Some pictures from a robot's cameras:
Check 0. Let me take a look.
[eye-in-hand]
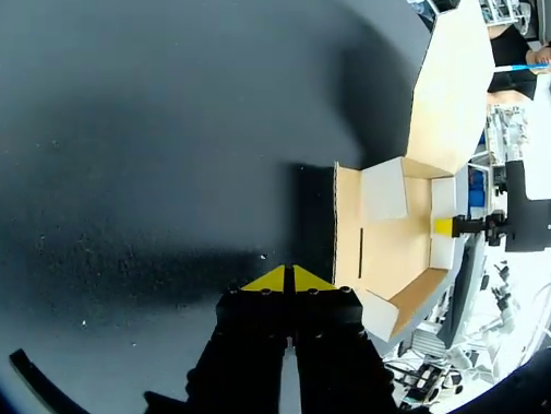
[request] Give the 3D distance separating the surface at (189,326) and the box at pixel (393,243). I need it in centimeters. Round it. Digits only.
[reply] 19
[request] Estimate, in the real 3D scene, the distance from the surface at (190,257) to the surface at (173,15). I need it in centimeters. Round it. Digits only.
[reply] 13
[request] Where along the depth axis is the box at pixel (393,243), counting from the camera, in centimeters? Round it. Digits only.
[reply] 21
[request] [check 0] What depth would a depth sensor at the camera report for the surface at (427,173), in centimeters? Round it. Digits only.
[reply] 22
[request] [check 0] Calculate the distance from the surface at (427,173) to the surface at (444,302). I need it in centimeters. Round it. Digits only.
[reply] 333
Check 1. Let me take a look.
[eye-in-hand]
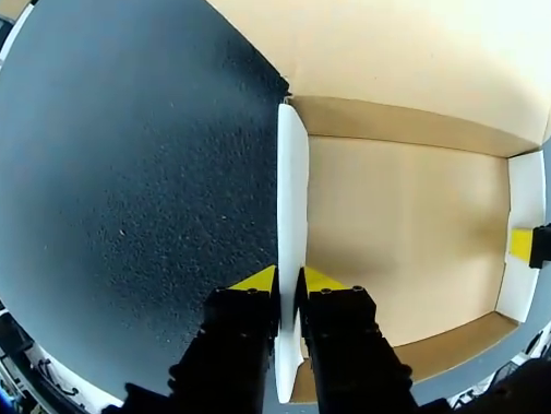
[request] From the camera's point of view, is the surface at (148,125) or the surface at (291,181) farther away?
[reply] surface at (148,125)
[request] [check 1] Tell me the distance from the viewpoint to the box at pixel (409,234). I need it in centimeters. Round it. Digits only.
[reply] 11
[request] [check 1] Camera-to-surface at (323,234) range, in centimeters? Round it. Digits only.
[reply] 12
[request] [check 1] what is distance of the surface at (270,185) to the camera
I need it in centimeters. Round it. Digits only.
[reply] 12
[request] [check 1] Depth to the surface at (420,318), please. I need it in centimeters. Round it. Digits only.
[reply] 12
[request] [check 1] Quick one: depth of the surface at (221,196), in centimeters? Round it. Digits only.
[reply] 12
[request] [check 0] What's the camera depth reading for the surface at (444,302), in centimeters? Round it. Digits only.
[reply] 235
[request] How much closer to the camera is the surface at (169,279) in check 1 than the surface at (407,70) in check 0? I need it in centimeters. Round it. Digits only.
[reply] 12
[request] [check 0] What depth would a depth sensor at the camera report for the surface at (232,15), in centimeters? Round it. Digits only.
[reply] 10
